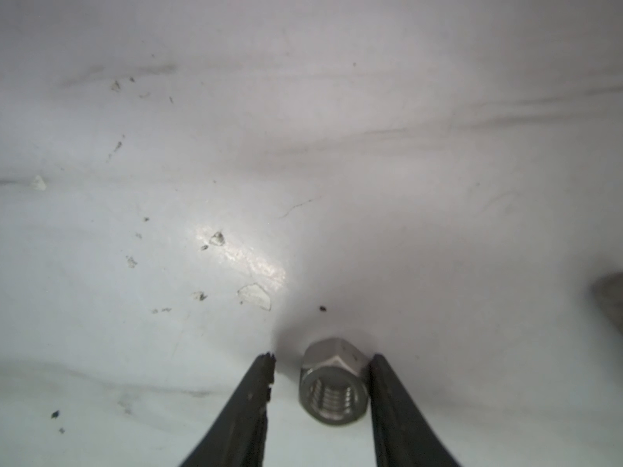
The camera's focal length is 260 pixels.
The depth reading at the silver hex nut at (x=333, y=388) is 93 mm.
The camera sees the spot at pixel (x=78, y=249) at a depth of 107 mm.
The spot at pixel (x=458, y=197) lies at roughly 79 mm from the camera.
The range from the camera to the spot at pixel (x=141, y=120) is 89 mm.
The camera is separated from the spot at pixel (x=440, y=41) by 70 mm.
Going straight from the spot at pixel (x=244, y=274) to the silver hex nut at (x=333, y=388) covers 49 mm.
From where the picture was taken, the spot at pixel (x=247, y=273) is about 98 mm away.
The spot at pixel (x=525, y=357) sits 88 mm from the camera.
